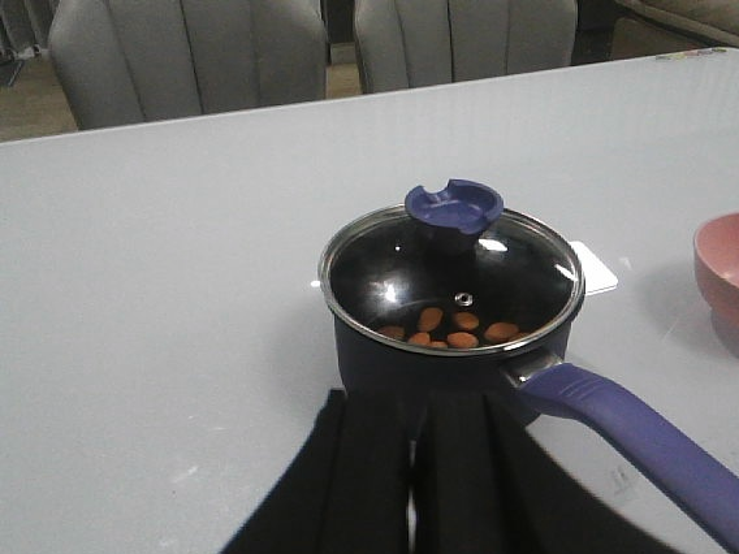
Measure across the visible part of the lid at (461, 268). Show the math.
Real span: about 16.5 cm
Edges: (327, 299), (569, 245)
Span in the image = sqrt((569 - 327)^2 + (299 - 245)^2) = 248 px
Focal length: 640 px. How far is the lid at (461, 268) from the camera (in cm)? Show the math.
Depth = focal length * real span / span in the image = 640 * 16.5 / 248 = 42.6 cm
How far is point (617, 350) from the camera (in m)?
0.472
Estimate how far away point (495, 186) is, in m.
0.686
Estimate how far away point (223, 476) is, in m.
0.388
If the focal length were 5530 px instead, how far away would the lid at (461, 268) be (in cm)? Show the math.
Depth = focal length * real span / span in the image = 5530 * 16.5 / 248 = 367.9 cm
